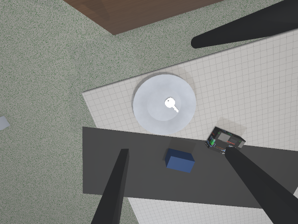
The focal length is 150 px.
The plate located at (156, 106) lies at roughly 400 mm from the camera.
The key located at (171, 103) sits 395 mm from the camera.
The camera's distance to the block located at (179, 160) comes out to 416 mm.
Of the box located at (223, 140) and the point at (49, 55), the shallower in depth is the box located at (223, 140).
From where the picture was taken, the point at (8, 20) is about 1144 mm away.
